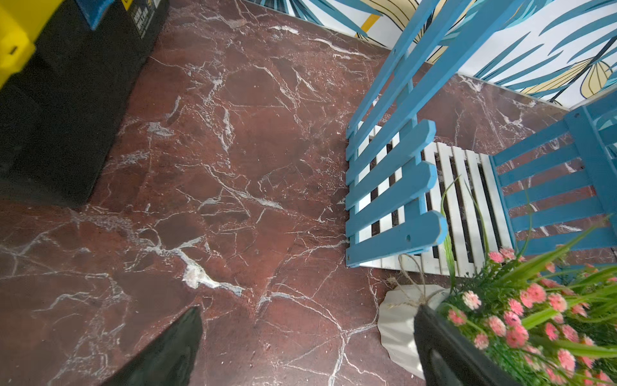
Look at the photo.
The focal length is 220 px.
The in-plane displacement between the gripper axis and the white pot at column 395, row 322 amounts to 9.8 centimeters right and 14.2 centimeters down.
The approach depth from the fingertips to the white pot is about 9.1 centimeters.
